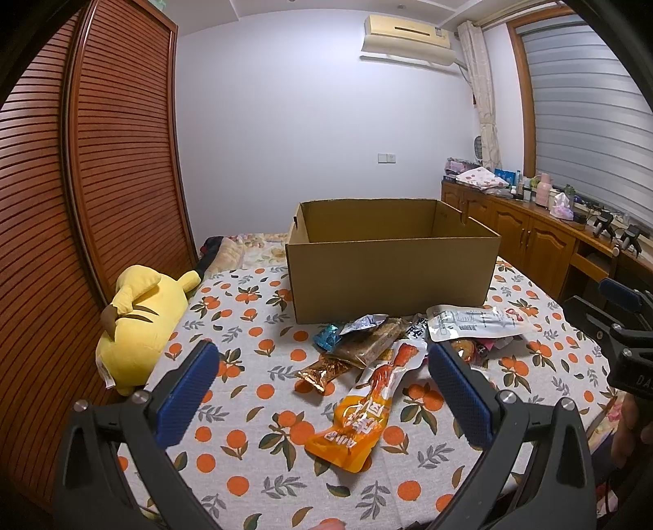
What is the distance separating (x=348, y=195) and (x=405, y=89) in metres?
1.170

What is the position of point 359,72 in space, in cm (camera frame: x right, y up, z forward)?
(30.6, 171.1, 165.4)

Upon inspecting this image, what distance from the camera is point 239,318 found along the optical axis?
14.43 inches

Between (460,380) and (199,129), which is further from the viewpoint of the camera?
(199,129)

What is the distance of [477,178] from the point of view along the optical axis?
1649mm

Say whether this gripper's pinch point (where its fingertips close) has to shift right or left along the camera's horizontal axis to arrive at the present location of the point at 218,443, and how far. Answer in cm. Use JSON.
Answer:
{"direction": "left", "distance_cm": 10.2}

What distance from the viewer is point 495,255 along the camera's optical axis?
306 mm

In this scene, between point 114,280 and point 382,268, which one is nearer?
point 382,268

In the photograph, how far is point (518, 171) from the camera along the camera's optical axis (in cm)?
144.9

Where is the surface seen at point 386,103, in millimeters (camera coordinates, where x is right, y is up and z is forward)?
(548, 1467, 1801)

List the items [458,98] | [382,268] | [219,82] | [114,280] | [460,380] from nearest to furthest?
[460,380], [382,268], [114,280], [219,82], [458,98]

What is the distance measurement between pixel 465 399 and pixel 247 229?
2.330 metres

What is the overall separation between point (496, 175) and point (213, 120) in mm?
2438

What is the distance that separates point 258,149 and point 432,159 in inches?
63.00

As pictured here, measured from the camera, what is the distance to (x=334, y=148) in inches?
77.50

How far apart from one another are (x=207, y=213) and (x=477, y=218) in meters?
2.353

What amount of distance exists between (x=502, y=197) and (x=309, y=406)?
1889 mm

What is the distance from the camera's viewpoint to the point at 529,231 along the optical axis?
1.153m

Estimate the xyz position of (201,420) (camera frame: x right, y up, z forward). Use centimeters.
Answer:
(-12.8, -15.7, 20.4)

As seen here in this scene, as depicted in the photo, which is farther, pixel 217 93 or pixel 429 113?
pixel 429 113

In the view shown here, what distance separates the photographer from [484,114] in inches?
60.20

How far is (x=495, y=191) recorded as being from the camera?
148.3 centimetres

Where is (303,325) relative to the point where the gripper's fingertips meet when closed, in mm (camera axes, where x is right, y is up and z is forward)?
(-29, -43, 220)

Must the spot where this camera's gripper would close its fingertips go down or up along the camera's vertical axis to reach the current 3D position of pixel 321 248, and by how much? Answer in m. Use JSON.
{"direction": "up", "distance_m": 0.061}

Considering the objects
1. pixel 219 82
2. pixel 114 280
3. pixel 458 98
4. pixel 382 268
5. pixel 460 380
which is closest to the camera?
pixel 460 380

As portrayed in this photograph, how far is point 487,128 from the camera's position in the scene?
1.564 m

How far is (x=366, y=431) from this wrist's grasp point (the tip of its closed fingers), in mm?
119
